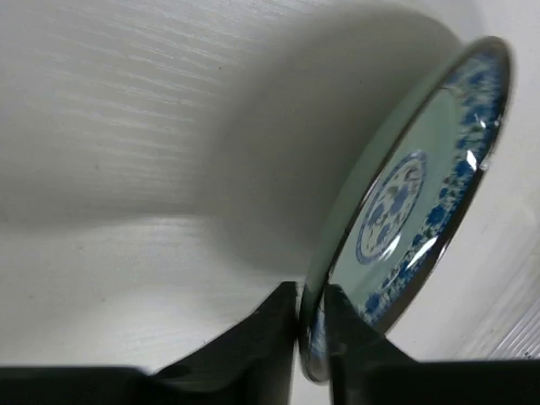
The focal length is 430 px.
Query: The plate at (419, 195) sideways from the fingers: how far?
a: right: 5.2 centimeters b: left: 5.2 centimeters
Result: a
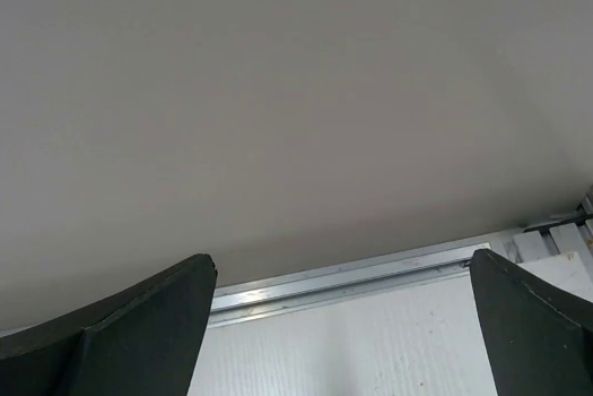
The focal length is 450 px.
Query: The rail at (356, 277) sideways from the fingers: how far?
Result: right: 0.5 centimeters
